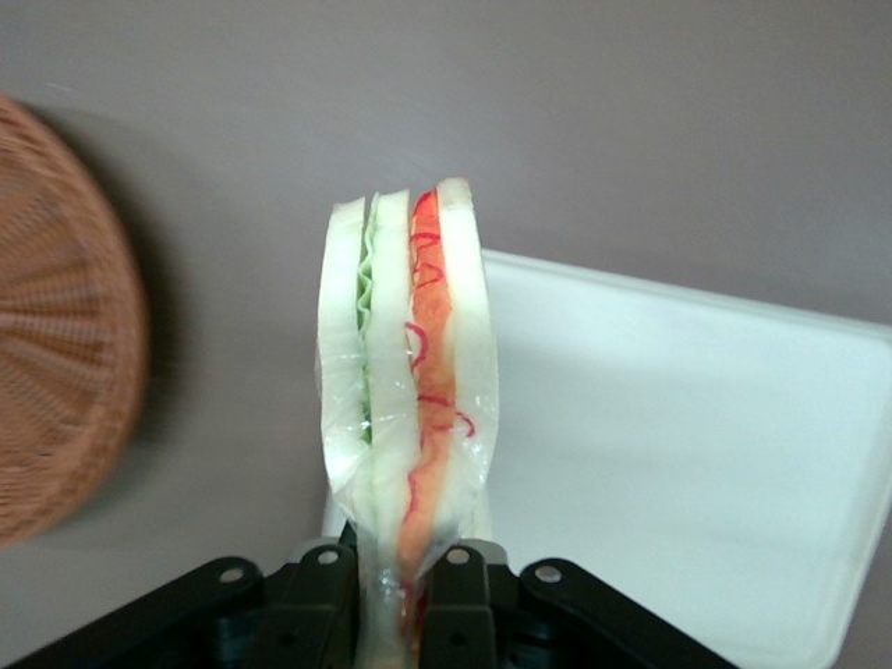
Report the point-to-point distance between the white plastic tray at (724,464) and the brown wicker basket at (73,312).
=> Roughly 44.1 cm
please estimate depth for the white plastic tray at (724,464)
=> Roughly 37.2 cm
